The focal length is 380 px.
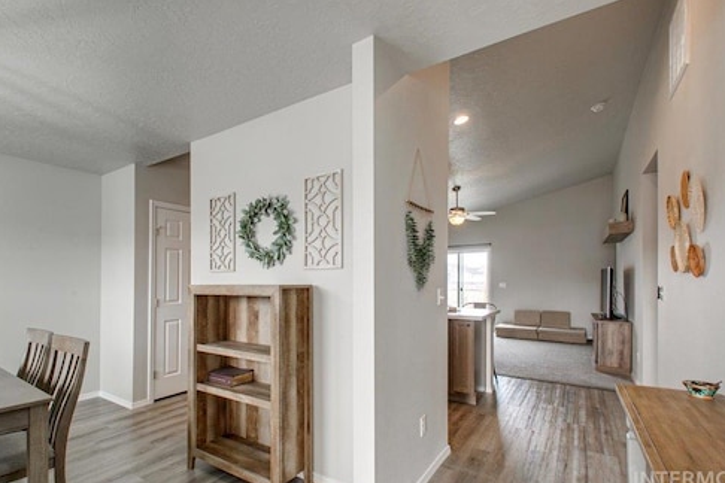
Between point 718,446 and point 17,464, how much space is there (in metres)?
2.79

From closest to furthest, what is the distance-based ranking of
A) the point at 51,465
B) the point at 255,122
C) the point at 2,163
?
the point at 51,465, the point at 255,122, the point at 2,163

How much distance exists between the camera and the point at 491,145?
491cm

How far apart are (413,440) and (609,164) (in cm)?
710

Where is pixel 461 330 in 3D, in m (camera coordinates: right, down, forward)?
(1.04, 0.94, 4.09)

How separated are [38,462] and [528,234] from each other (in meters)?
9.17

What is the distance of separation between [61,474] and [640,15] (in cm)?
493

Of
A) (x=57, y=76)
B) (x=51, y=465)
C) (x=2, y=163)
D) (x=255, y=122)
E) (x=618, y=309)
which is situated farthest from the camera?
(x=618, y=309)

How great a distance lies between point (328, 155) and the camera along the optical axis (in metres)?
2.47

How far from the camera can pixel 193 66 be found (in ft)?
6.93

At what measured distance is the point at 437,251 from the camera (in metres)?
2.74

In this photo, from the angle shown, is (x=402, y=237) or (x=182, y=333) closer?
(x=402, y=237)

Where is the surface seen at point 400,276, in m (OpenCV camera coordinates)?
(0.21, 0.20, 2.18)

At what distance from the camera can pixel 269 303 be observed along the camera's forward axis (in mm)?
2629

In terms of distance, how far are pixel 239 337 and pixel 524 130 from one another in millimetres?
3965

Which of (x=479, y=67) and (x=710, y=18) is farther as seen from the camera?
(x=479, y=67)

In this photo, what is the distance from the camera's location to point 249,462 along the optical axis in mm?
2333

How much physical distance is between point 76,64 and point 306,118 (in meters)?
1.34

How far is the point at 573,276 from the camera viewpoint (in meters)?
8.44

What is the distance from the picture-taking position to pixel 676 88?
108 inches

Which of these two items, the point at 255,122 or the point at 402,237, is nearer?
the point at 402,237

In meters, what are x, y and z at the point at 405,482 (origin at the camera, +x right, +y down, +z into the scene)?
(0.23, 1.36, 2.16)

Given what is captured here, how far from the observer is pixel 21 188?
3.52m
